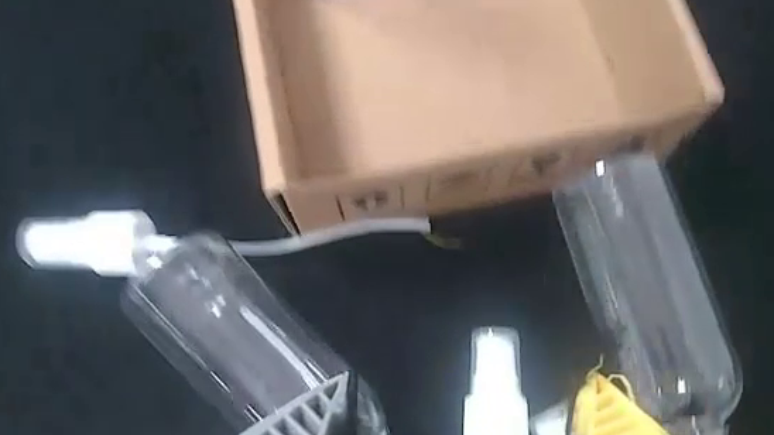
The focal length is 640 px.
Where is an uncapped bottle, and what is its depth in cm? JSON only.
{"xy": [233, 324], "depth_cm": 20.9}
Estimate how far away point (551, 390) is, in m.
0.24
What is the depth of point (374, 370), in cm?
24.6
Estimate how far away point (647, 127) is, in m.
0.23
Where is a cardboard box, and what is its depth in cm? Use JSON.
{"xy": [465, 68], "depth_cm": 28.0}
